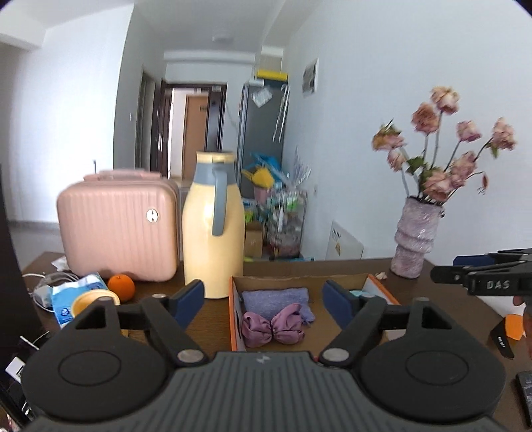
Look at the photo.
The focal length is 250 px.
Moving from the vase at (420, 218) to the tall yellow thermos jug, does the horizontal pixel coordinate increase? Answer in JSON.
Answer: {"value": "no"}
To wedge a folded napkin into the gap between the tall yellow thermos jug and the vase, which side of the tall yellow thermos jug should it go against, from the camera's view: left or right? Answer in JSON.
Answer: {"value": "right"}
